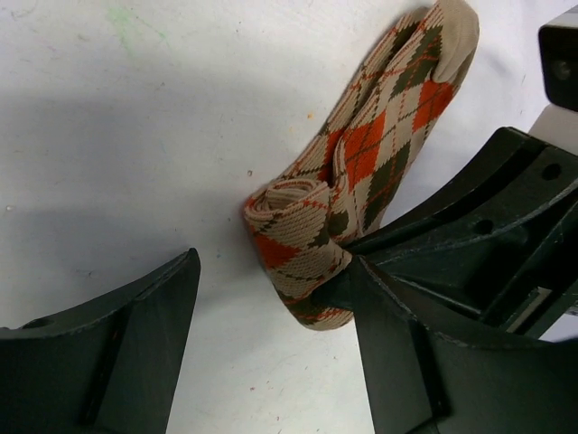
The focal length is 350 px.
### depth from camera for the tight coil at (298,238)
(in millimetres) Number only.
144

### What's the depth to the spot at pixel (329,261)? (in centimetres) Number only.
15

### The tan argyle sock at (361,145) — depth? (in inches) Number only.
7

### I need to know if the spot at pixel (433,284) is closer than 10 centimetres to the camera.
no

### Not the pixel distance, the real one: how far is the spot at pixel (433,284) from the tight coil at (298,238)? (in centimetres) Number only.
7

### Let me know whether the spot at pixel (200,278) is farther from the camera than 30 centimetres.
no

